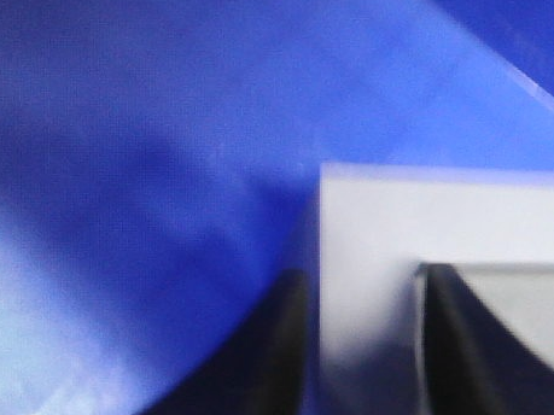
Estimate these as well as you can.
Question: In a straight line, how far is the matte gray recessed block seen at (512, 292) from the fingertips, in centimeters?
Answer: The separation between the fingertips and the matte gray recessed block seen at (512, 292) measures 5.4 cm.

